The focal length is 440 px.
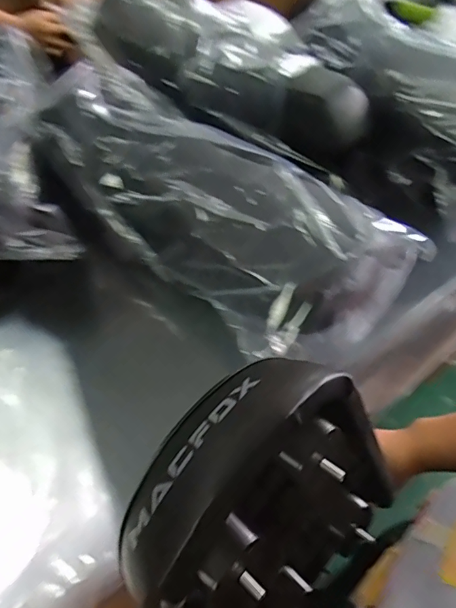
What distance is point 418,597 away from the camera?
0.738 ft

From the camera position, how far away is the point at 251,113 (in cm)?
68.4

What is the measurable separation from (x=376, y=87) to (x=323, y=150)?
13.0 cm

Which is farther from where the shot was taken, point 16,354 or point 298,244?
point 16,354

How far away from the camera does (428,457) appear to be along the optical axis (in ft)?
1.438

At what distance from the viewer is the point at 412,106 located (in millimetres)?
661

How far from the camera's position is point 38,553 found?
479mm

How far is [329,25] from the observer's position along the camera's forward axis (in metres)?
0.774

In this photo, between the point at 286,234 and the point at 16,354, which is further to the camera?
the point at 16,354

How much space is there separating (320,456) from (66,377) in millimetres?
427

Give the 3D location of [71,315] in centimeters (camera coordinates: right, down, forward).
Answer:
(-26.8, 2.0, 75.6)

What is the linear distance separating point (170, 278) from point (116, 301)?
0.179 meters

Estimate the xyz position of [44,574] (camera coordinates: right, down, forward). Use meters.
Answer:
(-0.196, 0.289, 0.471)

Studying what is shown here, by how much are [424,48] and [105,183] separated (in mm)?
543

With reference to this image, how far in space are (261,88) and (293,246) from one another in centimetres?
31.3

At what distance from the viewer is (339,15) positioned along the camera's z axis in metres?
0.740

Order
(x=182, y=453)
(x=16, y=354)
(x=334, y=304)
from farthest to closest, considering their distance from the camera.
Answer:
(x=16, y=354)
(x=334, y=304)
(x=182, y=453)

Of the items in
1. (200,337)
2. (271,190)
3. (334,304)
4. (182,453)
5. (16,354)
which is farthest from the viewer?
(200,337)

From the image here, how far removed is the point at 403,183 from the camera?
2.359 ft

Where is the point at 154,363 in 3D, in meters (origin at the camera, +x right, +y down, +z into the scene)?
(-0.128, 0.105, 0.772)

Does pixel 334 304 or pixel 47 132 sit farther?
pixel 47 132

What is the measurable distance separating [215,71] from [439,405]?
131.5cm

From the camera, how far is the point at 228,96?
2.214ft
